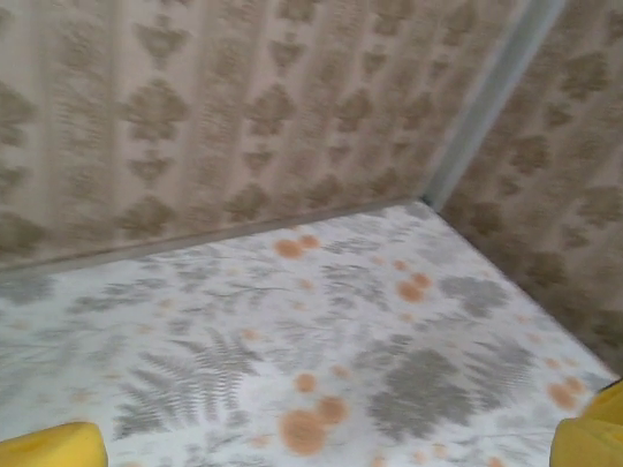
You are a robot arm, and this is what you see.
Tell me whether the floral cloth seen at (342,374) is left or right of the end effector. Right
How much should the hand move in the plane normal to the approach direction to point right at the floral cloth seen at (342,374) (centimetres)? Right 2.2 cm, down 24.0 cm
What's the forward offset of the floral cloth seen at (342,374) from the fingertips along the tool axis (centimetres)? 33.0 cm
